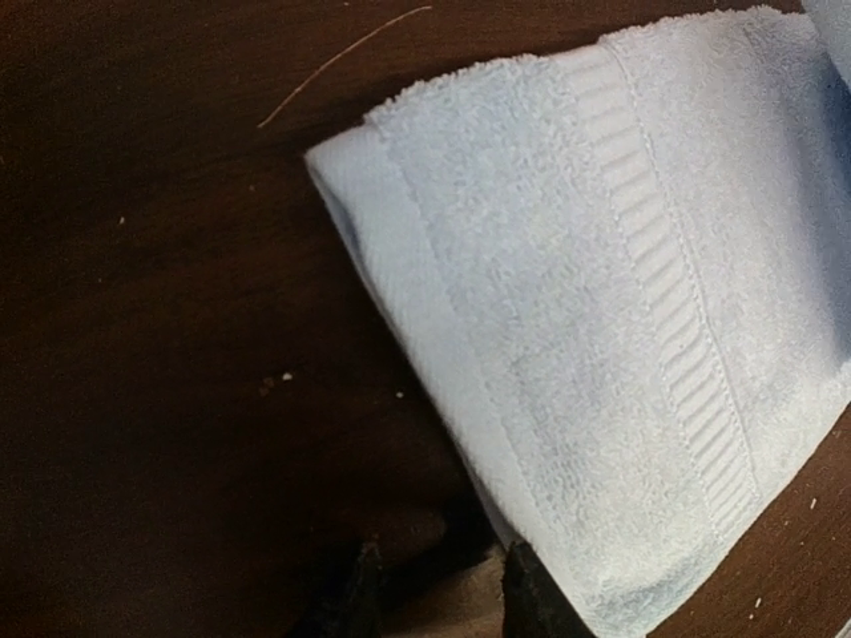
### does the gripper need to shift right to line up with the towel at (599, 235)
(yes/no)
yes

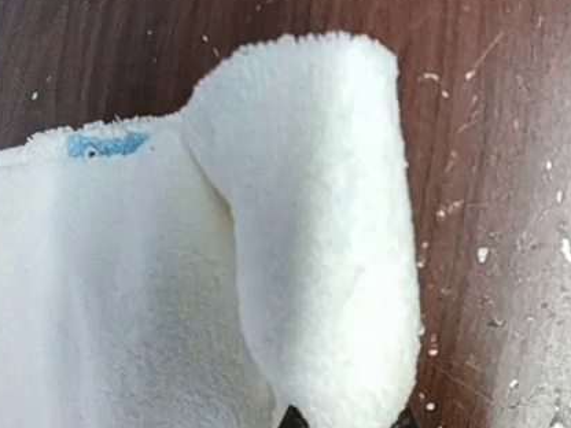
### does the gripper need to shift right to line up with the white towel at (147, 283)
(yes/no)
no

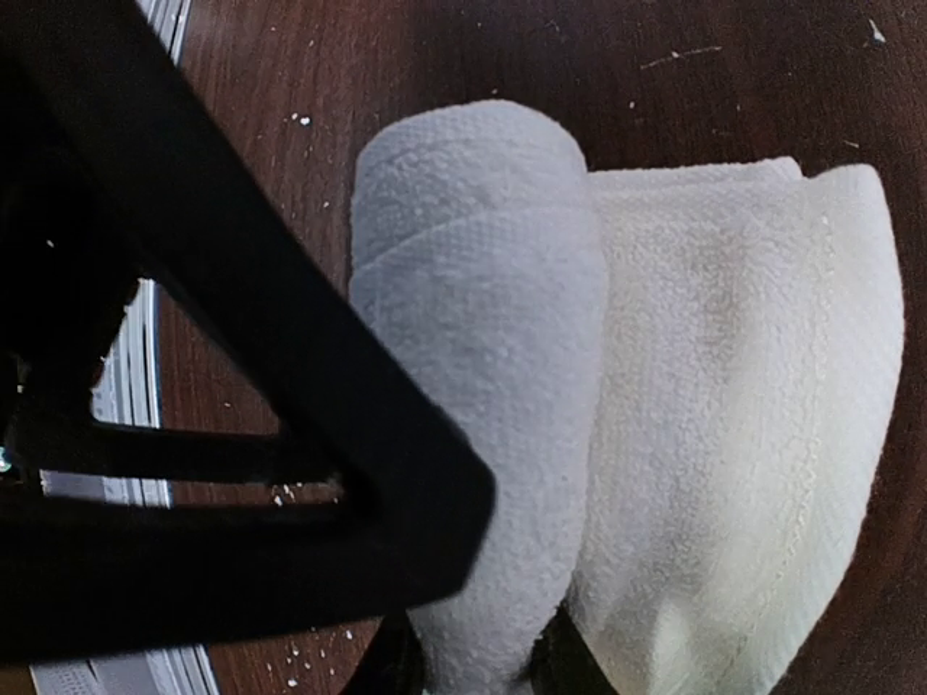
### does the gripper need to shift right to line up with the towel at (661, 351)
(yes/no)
yes

